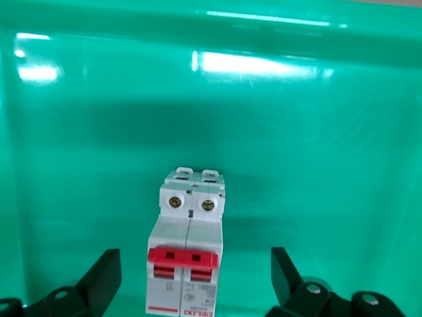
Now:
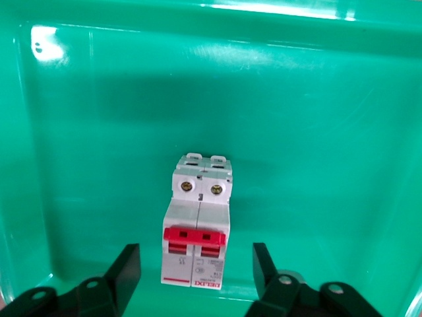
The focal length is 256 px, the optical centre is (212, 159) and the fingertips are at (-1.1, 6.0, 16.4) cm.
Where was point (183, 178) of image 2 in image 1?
[172, 193]
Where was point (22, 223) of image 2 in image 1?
out of view
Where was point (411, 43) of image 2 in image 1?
[406, 50]
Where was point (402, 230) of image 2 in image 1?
[408, 249]
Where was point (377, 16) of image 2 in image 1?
[371, 23]
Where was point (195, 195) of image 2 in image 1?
[185, 212]
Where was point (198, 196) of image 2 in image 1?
[187, 213]
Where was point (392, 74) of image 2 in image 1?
[389, 84]
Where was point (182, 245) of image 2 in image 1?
[169, 268]
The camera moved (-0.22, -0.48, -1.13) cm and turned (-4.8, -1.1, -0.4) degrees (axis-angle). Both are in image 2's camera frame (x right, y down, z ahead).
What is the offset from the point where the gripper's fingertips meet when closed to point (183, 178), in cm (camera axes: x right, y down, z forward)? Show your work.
Same point in image 1: (172, 193)
Lens distortion: small
Corrected for the turn = (172, 193) rotated by (4.8, 1.1, 0.4) degrees = (177, 171)
Shift in y = 171 - 178 = -7 px, too small to triangulate
Depth by eye ≈ 15.0 cm
Right of the camera = (x - centre x) * depth / focal length = (183 - 212) * 15.0 / 256 = -1.7 cm
Down from the camera = (y - centre y) * depth / focal length = (178 - 159) * 15.0 / 256 = 1.1 cm
Offset = (right, down, depth) - fingertips = (-1.7, 1.1, 15.0) - (-1.1, 6.0, 16.4) = (-0.6, -4.9, -1.4) cm
Is that point where the fingertips would close? no
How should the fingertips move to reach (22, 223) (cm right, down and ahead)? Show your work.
Same point in image 1: out of view, so can't triangulate
Depth by eye ≈ 19.6 cm
Right of the camera ≈ -14.7 cm
Down from the camera ≈ 5.0 cm
Offset = (right, down, depth) - fingertips = (-14.7, 5.0, 19.6) - (-1.1, 6.0, 16.4) = (-13.6, -1.0, 3.2) cm
Is that point where the fingertips would close? no
